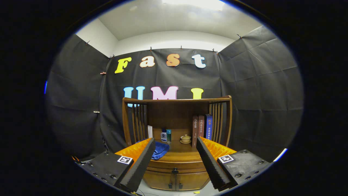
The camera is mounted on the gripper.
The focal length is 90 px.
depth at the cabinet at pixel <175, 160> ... 38.6 cm
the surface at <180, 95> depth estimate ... 111.8 cm
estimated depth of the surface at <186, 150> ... 51.1 cm
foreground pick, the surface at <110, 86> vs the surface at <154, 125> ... the surface at <154, 125>
